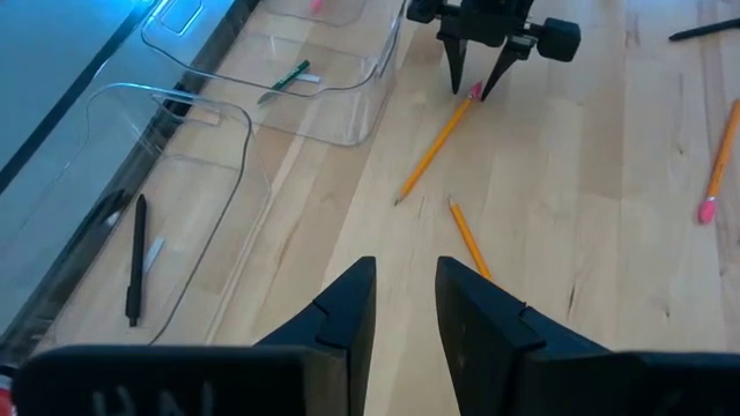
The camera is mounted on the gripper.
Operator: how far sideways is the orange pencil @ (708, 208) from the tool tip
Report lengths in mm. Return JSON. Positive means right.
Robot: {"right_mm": 342}
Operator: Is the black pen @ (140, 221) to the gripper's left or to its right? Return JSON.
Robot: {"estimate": "left"}
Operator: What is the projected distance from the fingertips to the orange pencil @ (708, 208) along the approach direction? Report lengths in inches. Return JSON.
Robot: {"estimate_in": 11}
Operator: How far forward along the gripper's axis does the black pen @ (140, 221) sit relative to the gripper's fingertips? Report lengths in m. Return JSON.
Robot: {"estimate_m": 0.28}
